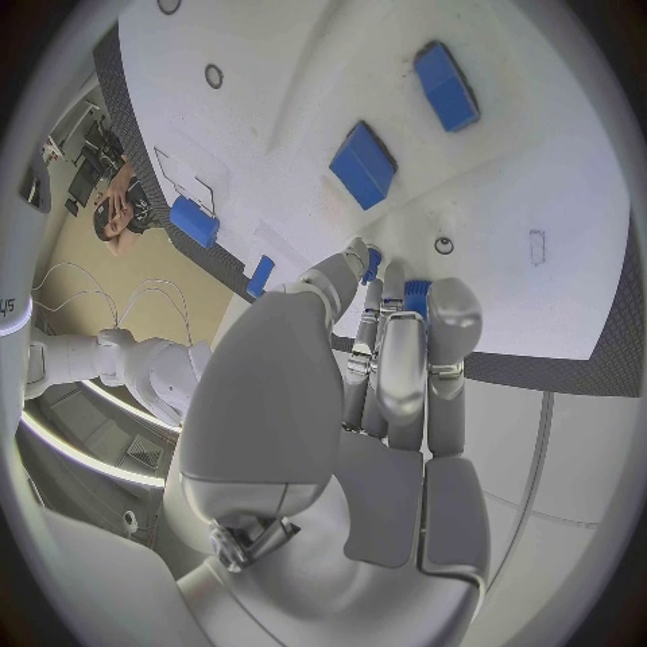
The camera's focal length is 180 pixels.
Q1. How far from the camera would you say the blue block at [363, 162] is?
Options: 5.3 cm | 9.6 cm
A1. 5.3 cm

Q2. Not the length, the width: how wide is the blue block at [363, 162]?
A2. 2.1 cm

